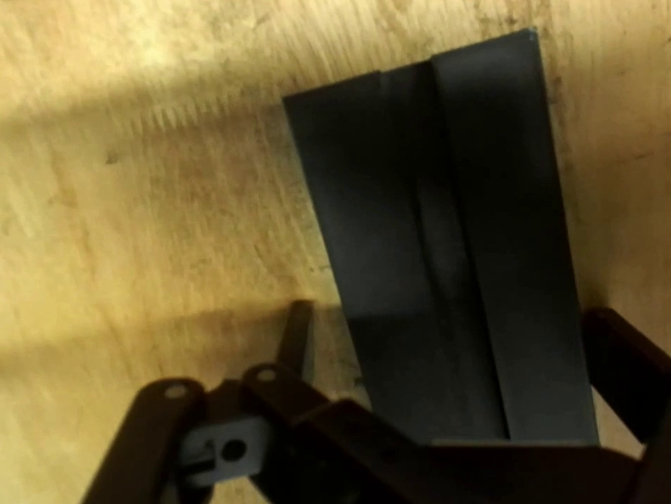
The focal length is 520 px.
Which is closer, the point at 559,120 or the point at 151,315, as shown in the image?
the point at 559,120

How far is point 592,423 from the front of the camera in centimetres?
14.4

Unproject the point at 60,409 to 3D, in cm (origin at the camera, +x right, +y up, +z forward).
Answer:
(-8.9, -5.1, 17.1)

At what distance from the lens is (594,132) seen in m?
0.138

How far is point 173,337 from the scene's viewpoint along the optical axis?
0.161 m

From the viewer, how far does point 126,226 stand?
0.495ft

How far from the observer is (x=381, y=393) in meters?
0.144

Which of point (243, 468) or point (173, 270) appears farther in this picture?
point (173, 270)

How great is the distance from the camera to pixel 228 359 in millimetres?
162

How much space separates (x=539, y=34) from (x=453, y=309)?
0.075 m

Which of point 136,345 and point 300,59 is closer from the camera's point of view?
point 300,59

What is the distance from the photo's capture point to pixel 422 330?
13.8cm

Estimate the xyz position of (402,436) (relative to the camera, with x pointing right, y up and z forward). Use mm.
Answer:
(12, -32, 89)

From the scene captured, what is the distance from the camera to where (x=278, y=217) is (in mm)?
148

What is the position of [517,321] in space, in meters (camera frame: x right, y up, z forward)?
(0.049, -0.018, 0.137)

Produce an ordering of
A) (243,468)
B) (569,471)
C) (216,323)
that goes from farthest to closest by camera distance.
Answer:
(216,323) > (243,468) > (569,471)

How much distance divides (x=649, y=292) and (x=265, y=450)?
0.118 m

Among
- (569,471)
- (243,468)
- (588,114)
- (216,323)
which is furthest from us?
(216,323)

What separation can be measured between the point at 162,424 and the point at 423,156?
0.084 metres

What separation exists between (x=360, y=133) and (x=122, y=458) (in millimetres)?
84

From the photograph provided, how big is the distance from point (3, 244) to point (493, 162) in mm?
140

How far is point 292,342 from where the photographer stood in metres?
0.133
